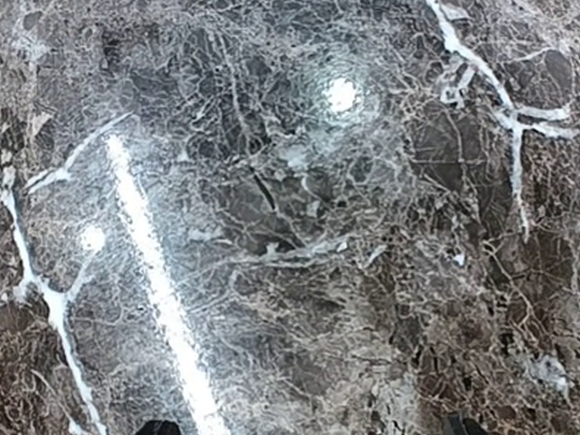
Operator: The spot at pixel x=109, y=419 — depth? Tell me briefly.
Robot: Looking through the camera, the spot at pixel x=109, y=419 is about 19.9cm away.
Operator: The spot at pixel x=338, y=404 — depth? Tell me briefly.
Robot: Looking through the camera, the spot at pixel x=338, y=404 is about 17.6cm away.
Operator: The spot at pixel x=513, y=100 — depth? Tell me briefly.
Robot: Looking through the camera, the spot at pixel x=513, y=100 is about 18.6cm away.
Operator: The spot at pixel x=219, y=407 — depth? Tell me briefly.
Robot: Looking through the camera, the spot at pixel x=219, y=407 is about 18.8cm away.
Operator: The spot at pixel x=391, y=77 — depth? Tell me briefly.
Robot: Looking through the camera, the spot at pixel x=391, y=77 is about 20.3cm away.
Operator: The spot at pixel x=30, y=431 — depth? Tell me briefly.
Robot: Looking through the camera, the spot at pixel x=30, y=431 is about 20.8cm away.
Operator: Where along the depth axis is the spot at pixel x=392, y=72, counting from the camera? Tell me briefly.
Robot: The spot at pixel x=392, y=72 is at a depth of 20.3cm.
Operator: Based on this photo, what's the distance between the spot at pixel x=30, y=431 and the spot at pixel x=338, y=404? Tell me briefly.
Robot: Going straight from the spot at pixel x=30, y=431 to the spot at pixel x=338, y=404 covers 15.1cm.
